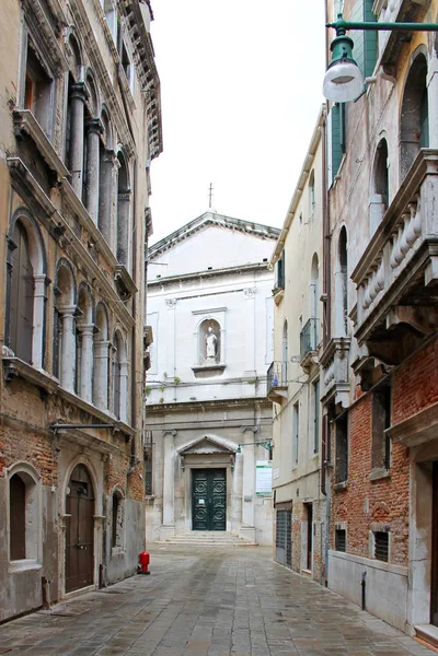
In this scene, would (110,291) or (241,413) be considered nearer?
(110,291)

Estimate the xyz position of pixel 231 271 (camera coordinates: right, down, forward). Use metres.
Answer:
(0.63, -2.82, 43.12)

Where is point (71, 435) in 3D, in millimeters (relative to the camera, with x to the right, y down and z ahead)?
(-2415, 1769, 14141)

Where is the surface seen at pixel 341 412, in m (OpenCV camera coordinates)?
(2.30, 1.60, 16.23)

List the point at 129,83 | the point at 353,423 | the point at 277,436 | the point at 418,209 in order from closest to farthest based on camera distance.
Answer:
1. the point at 418,209
2. the point at 353,423
3. the point at 129,83
4. the point at 277,436

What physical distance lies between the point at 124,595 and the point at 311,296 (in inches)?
349

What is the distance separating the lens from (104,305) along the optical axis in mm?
18031

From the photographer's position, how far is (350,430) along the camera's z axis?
1550 cm

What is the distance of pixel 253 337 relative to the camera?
137ft

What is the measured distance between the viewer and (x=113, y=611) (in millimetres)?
13148

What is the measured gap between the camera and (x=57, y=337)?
14812 mm

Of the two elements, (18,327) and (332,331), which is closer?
(18,327)

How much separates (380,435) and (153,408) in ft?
96.6

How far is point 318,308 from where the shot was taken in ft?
67.5

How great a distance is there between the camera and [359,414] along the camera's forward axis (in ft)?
48.3

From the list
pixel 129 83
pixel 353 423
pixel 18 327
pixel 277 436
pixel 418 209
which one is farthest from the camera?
pixel 277 436

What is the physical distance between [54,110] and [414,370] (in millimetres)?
7339

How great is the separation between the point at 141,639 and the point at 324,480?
841 centimetres

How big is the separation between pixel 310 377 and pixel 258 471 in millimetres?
14706

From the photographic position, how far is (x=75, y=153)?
50.7 feet

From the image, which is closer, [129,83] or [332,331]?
[332,331]

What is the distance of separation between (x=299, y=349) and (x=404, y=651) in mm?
15054

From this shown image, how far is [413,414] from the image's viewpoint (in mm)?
10438
